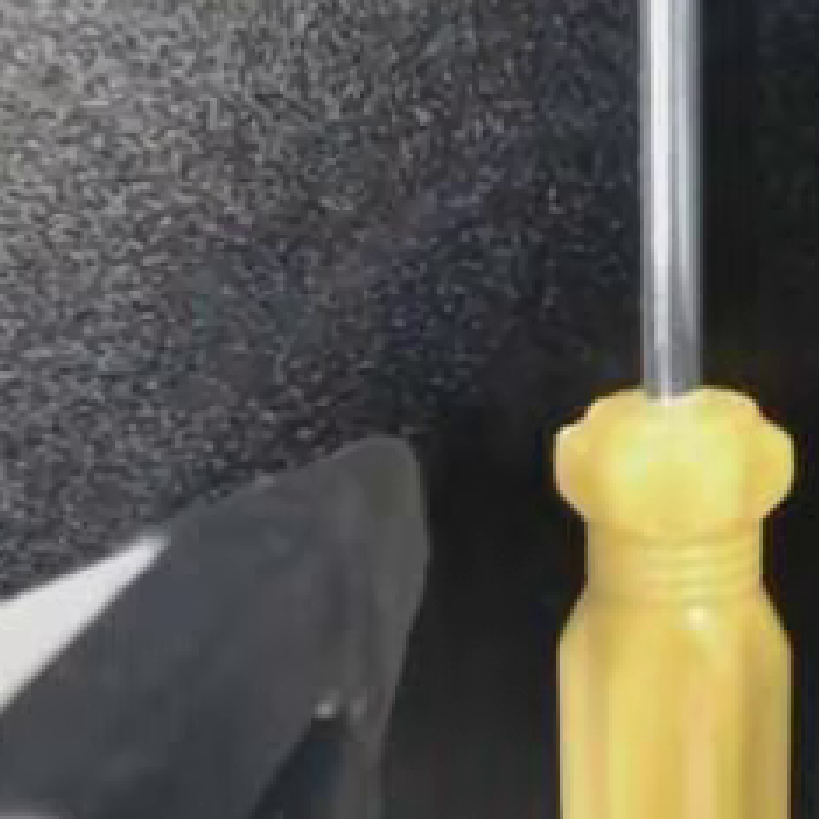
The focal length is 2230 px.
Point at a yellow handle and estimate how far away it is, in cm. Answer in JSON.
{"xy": [673, 645], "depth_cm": 15.3}
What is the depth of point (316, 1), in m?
0.166
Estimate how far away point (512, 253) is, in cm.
17.0
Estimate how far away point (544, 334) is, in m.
0.172
